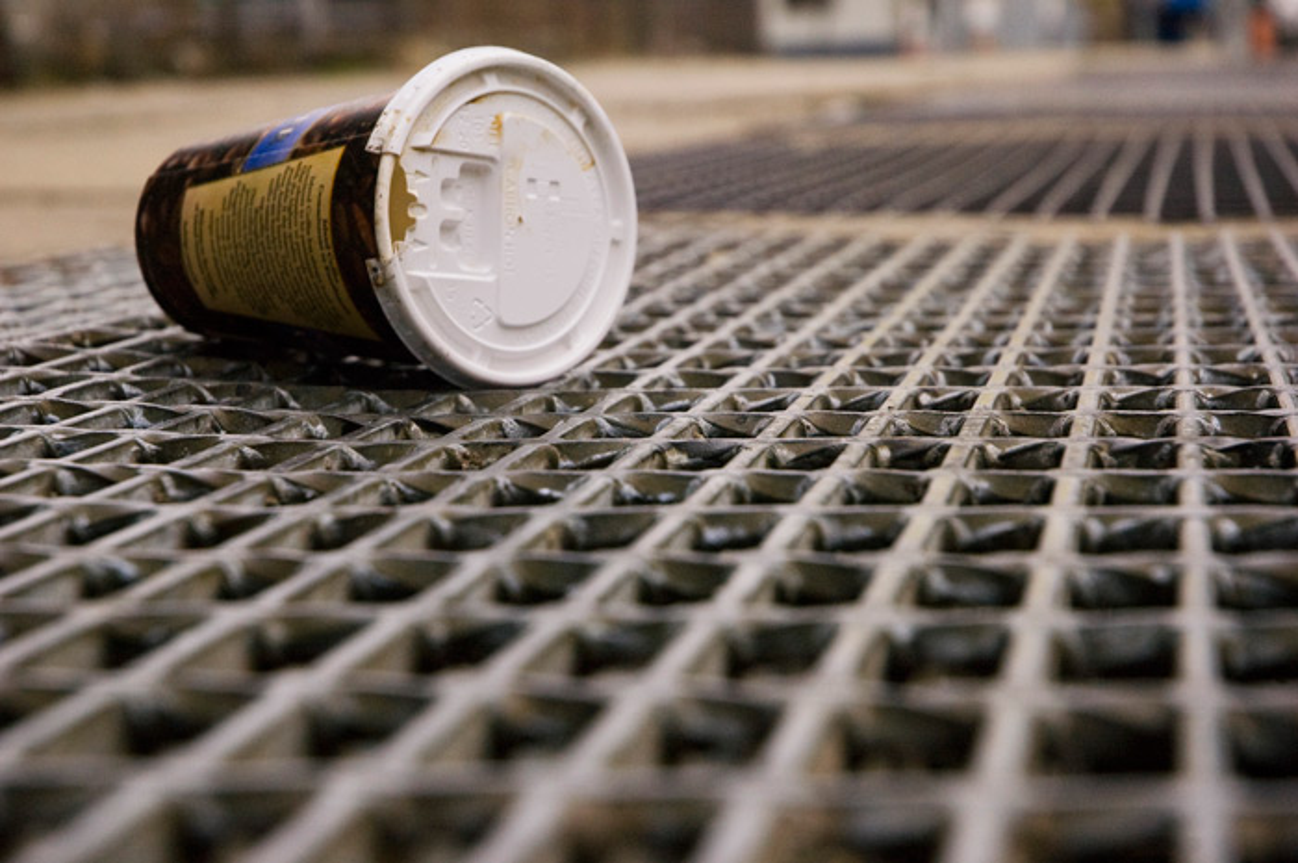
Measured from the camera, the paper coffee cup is 45.7 cm away.
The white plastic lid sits 47.5 cm from the camera.
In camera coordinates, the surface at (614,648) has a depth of 34.8 cm.
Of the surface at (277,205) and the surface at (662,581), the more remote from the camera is the surface at (277,205).
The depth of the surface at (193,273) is 51.6 cm.
